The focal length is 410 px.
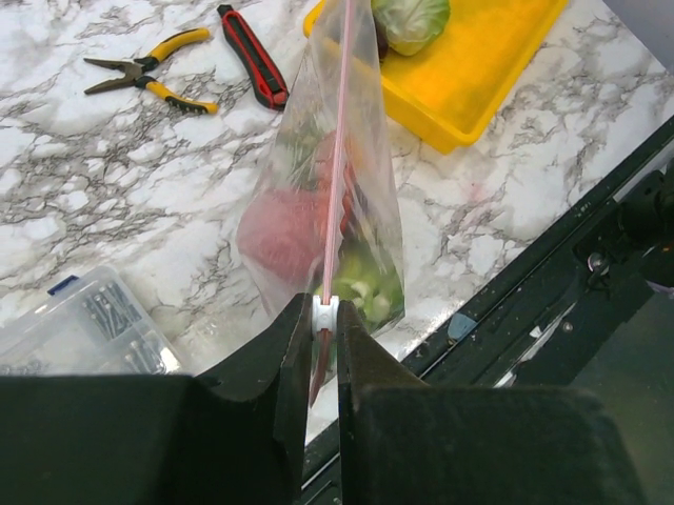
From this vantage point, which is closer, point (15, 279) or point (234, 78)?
point (15, 279)

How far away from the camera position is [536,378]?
485mm

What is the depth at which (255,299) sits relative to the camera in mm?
452

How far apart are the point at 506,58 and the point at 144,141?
19.87 inches

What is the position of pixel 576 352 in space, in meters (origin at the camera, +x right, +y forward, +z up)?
(0.291, 0.502, -0.117)

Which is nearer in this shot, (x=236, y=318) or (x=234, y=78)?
(x=236, y=318)

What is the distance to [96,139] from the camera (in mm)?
465

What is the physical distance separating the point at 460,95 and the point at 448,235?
20.4 centimetres

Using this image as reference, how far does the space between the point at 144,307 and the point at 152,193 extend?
0.423 feet

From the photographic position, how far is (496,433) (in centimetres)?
3.0

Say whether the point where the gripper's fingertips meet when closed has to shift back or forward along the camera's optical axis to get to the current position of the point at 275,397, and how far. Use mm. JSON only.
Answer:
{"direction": "back", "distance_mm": 75}

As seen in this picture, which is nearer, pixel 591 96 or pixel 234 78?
pixel 234 78

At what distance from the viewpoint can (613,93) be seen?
2.029 feet

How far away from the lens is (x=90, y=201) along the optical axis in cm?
44.7

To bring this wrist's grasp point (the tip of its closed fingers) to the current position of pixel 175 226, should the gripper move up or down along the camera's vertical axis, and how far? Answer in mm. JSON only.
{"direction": "up", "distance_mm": 53}

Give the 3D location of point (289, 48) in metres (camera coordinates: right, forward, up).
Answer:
(-0.066, 0.537, 0.274)

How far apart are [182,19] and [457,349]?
0.534 metres

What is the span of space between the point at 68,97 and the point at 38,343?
28.0cm

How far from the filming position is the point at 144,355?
0.408 m

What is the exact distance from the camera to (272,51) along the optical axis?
532 millimetres

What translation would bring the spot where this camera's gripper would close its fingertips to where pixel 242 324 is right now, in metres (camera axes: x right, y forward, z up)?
(-0.098, 0.295, -0.053)

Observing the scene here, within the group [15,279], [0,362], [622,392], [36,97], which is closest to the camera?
[0,362]

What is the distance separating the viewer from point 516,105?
0.580 metres

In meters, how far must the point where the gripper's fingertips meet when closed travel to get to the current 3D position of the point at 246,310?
0.316

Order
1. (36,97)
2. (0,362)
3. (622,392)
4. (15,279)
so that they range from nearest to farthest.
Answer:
(0,362) < (15,279) < (36,97) < (622,392)

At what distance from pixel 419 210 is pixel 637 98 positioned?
0.418 metres

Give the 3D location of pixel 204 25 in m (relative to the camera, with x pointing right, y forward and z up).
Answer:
(-0.173, 0.524, 0.298)
